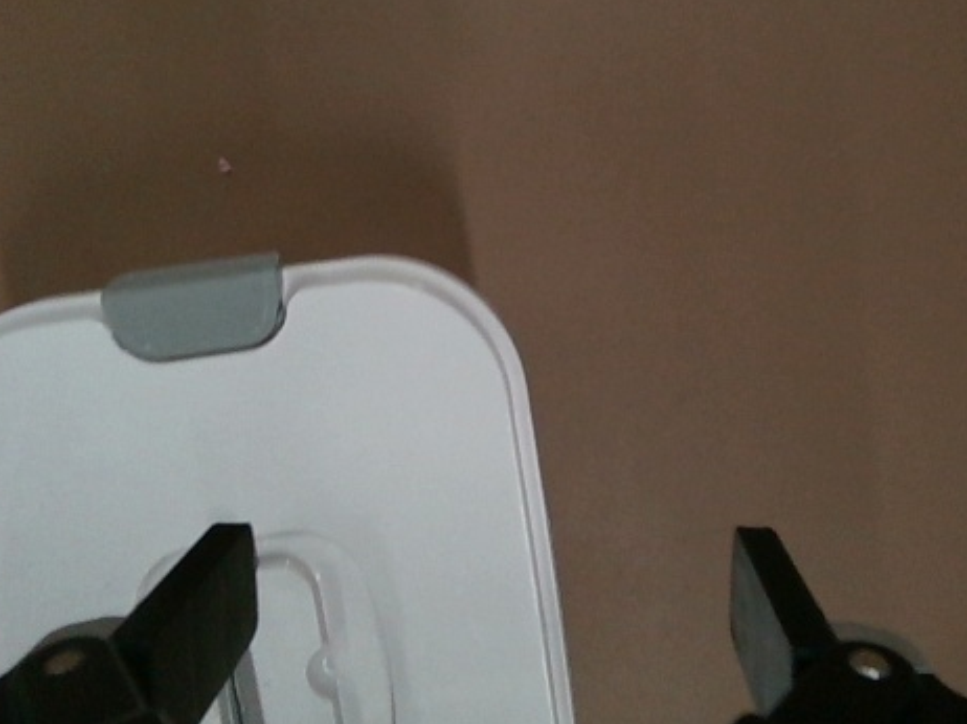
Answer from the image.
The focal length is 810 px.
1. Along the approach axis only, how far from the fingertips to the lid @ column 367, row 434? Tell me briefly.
Approximately 151mm.
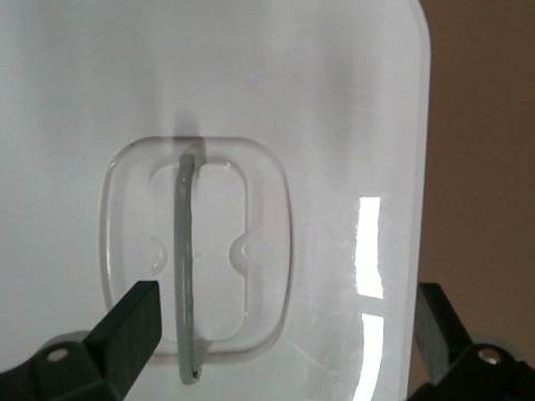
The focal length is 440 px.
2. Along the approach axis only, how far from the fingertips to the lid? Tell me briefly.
Approximately 58mm.
